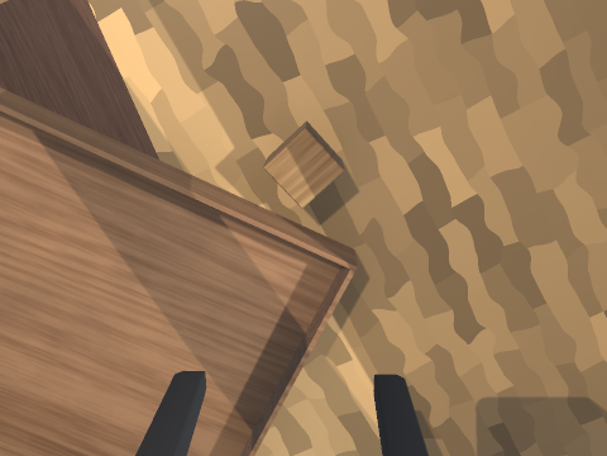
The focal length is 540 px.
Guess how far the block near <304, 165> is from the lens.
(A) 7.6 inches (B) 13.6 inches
B
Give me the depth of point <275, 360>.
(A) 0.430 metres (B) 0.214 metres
A
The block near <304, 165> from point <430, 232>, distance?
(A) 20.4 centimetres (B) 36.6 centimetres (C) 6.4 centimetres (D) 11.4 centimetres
D
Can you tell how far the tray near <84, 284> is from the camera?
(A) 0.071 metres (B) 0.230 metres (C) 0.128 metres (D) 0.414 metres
D
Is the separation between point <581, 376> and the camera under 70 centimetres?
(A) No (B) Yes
B
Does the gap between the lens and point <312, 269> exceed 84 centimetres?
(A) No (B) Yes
A
